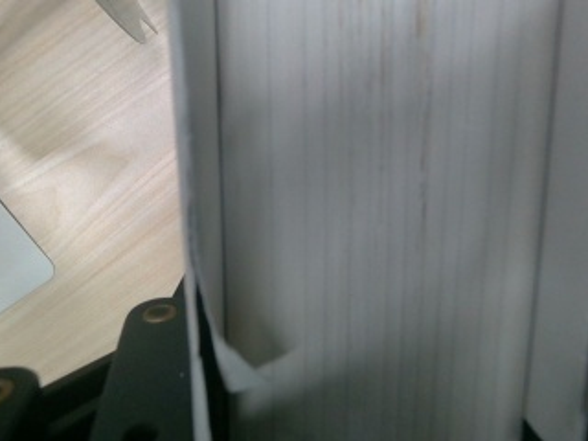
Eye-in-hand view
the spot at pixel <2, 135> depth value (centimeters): 25.2
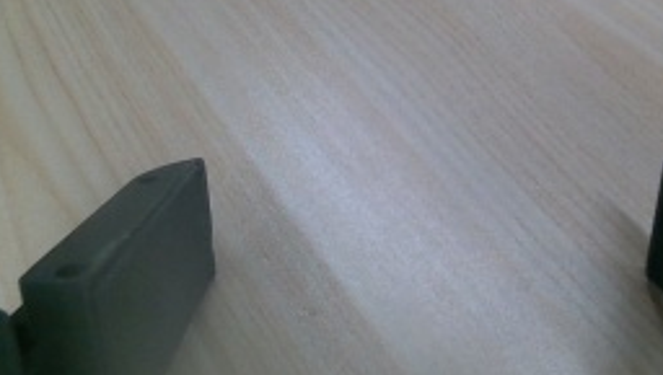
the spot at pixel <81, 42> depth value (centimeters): 13.3
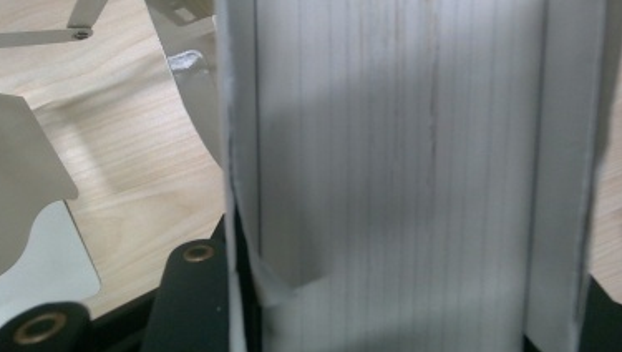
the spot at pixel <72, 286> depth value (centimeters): 27.7
